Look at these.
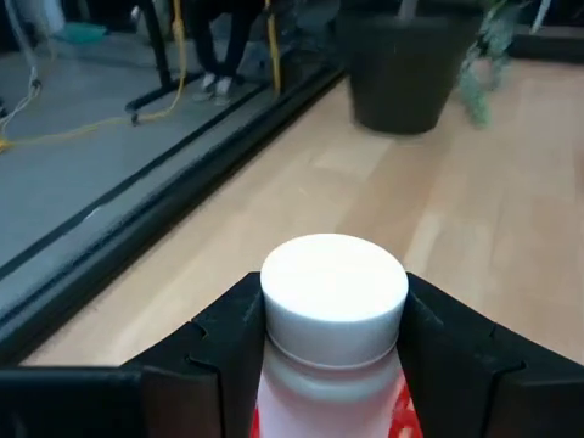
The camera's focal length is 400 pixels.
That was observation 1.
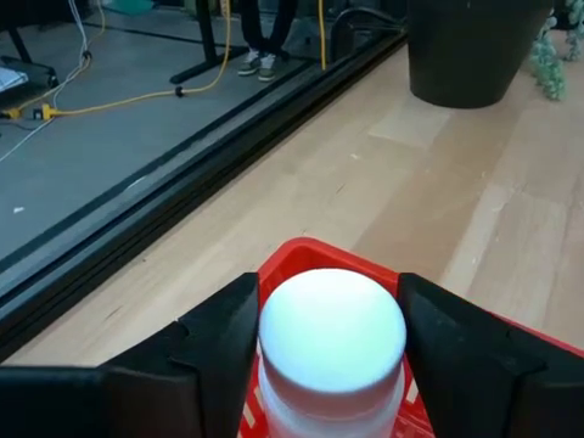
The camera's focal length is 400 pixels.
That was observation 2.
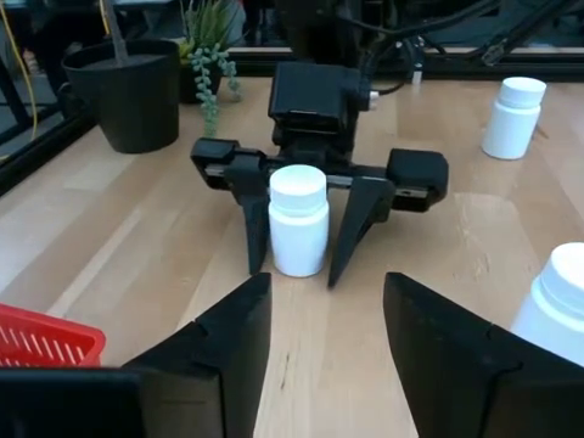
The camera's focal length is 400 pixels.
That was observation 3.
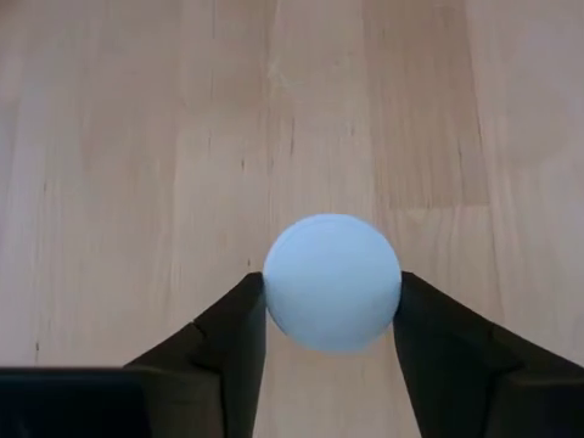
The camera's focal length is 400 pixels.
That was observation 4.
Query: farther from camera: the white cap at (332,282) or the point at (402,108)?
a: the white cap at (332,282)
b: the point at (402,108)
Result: b: the point at (402,108)
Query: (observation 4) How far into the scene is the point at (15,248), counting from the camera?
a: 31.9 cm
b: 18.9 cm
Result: b: 18.9 cm
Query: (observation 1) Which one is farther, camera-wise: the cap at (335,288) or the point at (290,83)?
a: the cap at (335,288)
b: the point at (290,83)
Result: b: the point at (290,83)
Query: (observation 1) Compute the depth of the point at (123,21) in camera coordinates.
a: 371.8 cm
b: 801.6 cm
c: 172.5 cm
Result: a: 371.8 cm
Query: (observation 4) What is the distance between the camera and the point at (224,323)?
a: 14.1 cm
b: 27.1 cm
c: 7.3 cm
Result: c: 7.3 cm
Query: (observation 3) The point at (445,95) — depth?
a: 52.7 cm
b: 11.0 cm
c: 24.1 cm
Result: a: 52.7 cm
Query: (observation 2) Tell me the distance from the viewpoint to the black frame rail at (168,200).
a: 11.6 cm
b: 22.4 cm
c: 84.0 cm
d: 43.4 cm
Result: b: 22.4 cm
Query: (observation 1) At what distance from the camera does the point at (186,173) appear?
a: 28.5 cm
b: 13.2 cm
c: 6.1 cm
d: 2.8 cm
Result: a: 28.5 cm
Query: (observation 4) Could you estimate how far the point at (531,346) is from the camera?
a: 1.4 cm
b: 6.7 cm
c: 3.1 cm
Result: b: 6.7 cm
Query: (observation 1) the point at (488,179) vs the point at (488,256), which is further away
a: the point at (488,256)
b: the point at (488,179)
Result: b: the point at (488,179)
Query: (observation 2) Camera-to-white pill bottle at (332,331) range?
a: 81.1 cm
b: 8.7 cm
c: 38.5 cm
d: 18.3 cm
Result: b: 8.7 cm
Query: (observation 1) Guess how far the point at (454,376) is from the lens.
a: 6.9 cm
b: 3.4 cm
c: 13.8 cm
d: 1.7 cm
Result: a: 6.9 cm
